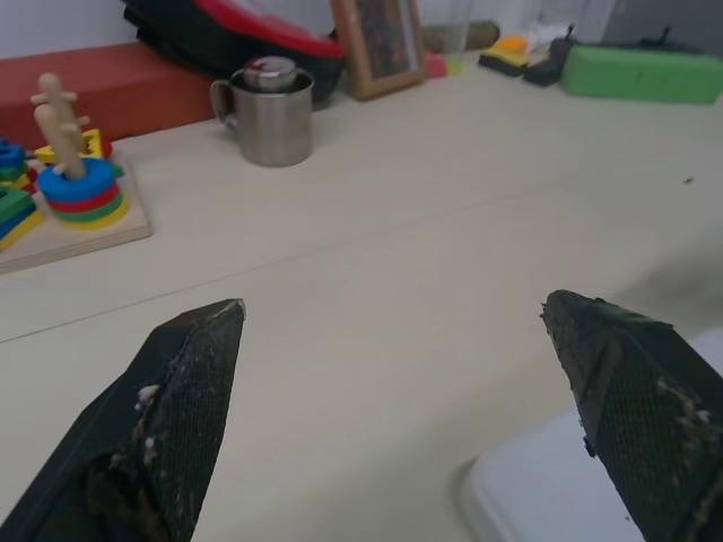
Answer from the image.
- camera range to the spot at column 113, row 260: 35 cm
- camera range to the spot at column 515, row 516: 21 cm
- camera range to the spot at column 62, row 137: 36 cm
- camera range to the spot at column 284, row 256: 36 cm
- camera range to the spot at column 469, row 524: 21 cm
- camera range to the spot at column 120, row 157: 46 cm
- depth to the spot at column 293, row 130: 48 cm
- 3D dist the spot at column 113, row 260 to the spot at column 120, row 157: 17 cm
